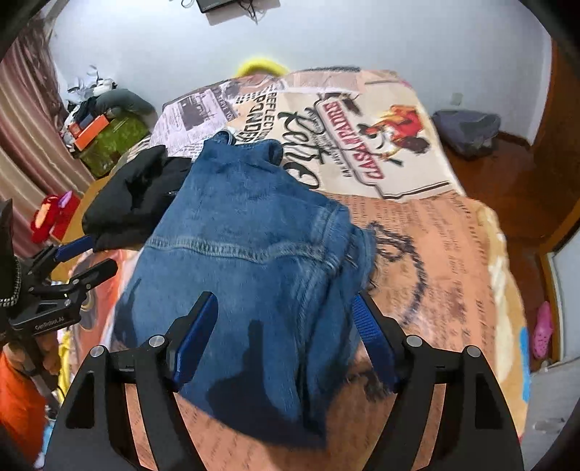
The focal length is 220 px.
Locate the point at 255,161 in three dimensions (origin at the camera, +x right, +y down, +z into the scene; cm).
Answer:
(-3.2, -9.2, 24.9)

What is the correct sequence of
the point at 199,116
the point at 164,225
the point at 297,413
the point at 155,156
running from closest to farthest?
the point at 297,413 → the point at 164,225 → the point at 155,156 → the point at 199,116

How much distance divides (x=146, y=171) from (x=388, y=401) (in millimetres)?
524

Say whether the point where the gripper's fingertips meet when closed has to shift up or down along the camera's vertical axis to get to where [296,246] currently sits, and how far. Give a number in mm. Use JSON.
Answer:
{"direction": "up", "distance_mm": 31}

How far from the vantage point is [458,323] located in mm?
143

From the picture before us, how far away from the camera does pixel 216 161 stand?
26.3 cm

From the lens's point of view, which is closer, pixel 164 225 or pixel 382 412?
pixel 382 412

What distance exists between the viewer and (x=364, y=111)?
0.428 metres

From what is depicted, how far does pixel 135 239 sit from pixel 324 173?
13.55 inches

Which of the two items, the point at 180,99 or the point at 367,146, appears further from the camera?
the point at 180,99

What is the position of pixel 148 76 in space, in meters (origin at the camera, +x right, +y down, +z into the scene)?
(-0.956, -1.153, 1.048)

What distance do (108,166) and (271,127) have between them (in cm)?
150.6

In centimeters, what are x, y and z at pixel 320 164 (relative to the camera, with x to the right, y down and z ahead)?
(6.0, -12.2, 34.5)

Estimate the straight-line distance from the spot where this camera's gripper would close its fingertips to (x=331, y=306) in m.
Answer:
0.047

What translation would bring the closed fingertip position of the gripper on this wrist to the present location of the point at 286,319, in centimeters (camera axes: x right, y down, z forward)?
(0.1, 2.1, 2.4)

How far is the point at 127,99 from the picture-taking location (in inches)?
41.24

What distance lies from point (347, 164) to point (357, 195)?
3.11 inches

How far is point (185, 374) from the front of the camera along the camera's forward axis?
0.213 feet

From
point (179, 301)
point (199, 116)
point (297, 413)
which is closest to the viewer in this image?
point (297, 413)

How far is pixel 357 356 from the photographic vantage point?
161 millimetres

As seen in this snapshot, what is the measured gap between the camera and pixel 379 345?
0.078 m

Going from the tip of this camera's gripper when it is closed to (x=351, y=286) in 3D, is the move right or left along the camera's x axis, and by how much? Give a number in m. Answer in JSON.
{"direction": "right", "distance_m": 0.055}

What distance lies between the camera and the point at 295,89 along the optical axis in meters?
0.467

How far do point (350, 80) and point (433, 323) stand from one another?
0.575m

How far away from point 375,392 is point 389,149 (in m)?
0.399

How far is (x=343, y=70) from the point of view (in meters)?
0.473

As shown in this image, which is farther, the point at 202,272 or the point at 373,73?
the point at 373,73
